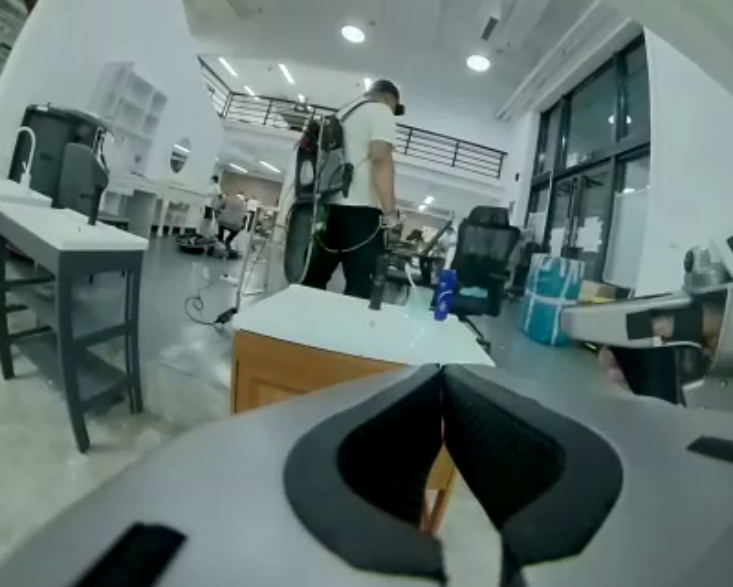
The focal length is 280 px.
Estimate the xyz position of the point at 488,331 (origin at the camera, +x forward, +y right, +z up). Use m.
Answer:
(2.543, 1.157, -0.402)

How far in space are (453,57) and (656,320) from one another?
6.658 m

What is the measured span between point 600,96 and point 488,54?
253.7cm

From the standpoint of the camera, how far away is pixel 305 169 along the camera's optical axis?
4.376ft

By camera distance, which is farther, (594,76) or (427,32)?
(427,32)

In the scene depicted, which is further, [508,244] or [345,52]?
[345,52]

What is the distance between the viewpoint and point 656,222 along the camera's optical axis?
5.485 ft

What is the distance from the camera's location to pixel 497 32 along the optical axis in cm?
316.0

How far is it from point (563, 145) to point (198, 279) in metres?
5.918

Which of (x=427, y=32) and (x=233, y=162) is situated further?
(x=233, y=162)

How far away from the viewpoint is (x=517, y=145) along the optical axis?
16.389 feet

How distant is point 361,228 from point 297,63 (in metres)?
6.912

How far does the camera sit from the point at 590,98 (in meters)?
2.917

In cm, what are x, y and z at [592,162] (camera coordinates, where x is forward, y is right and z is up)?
(287.3, 330.0, 184.2)

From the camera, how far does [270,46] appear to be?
16.861 feet

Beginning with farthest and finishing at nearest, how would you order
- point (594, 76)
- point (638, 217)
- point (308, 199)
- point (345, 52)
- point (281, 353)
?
point (345, 52)
point (594, 76)
point (638, 217)
point (308, 199)
point (281, 353)

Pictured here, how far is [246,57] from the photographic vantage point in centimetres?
556.1

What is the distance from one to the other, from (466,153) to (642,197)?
423.7cm

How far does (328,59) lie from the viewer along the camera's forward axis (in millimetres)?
5301

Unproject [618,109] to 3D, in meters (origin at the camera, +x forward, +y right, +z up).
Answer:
(2.271, 3.484, 2.501)

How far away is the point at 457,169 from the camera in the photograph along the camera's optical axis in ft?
18.140

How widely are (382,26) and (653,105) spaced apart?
5.216 m

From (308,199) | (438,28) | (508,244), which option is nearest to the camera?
(308,199)
